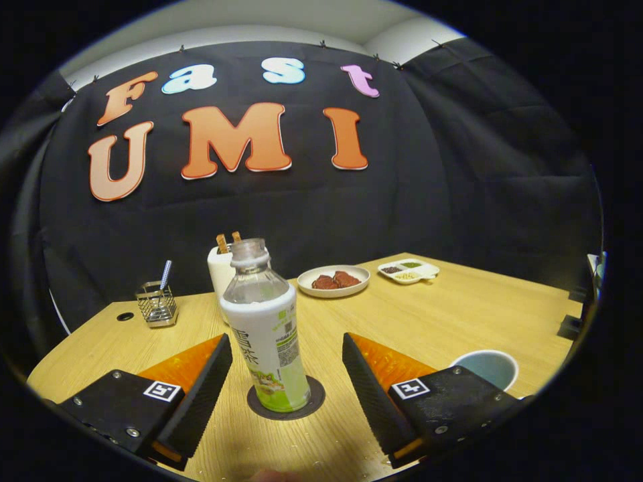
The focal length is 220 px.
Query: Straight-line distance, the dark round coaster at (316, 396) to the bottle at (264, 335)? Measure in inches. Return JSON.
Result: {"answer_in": 5.4}
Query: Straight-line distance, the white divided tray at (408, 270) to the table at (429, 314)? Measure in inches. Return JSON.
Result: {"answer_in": 8.2}
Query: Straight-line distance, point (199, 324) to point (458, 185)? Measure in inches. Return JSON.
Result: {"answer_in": 49.1}
